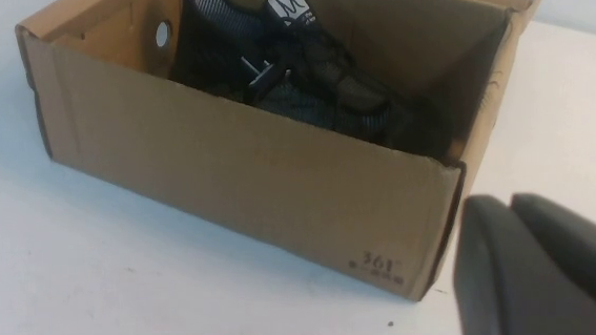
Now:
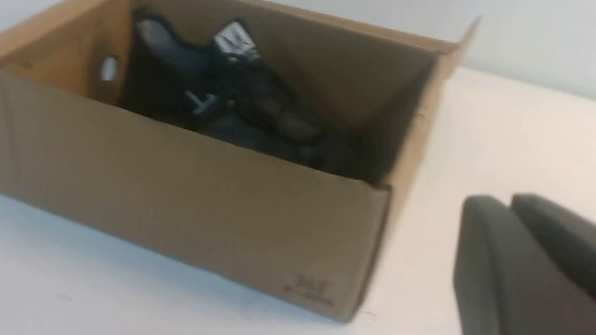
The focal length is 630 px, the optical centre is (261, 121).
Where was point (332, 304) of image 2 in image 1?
[402, 282]
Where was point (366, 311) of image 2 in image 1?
[438, 289]
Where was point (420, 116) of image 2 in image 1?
[494, 83]
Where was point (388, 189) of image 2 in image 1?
[460, 166]
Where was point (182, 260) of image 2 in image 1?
[242, 235]
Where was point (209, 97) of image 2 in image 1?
[264, 64]
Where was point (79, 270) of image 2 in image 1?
[139, 245]
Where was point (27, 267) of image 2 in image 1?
[89, 242]
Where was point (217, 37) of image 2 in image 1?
[270, 0]
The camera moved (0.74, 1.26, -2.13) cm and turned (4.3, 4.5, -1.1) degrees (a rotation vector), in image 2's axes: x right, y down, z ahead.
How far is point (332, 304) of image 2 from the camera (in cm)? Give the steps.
In image 1: (402, 282)
Lens distortion: small
Without the rotation = (402, 282) rotated by (-4.3, -4.5, 1.1) degrees = (350, 333)
Parallax in y = 333 - 304 = 29 px
Pixels from centre = 333 - 121 = 212 px
Depth = (focal length · move down - pixels from centre · move ahead) / parallax = (630 · 1.26 - 212 · (-2.13)) / 29 = (793.8 - (-451.56)) / 29 = 1245.36 / 29 = 42.9 cm
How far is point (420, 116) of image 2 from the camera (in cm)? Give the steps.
In image 1: (494, 83)
Lens distortion: small
Without the rotation = (494, 83) rotated by (-4.3, -4.5, 1.1) degrees = (439, 135)
Parallax in x = 439 - 420 = 19 px
Pixels from centre = 439 - 261 = 178 px
Depth = (focal length · move right - pixels from centre · move ahead) / parallax = (630 · 0.74 - 178 · (-2.13)) / 19 = (466.2 - (-379.14)) / 19 = 845.34 / 19 = 44.5 cm
